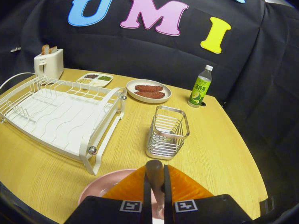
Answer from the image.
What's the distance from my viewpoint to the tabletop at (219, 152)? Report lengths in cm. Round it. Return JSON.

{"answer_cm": 34}

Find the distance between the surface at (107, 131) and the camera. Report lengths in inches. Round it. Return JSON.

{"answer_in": 14}

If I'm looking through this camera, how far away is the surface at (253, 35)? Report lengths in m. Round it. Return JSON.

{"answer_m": 0.55}

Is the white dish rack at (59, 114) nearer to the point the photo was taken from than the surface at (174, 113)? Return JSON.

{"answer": true}

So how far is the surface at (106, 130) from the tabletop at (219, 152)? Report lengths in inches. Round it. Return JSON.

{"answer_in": 14}

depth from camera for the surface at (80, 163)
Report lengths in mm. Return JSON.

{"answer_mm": 242}

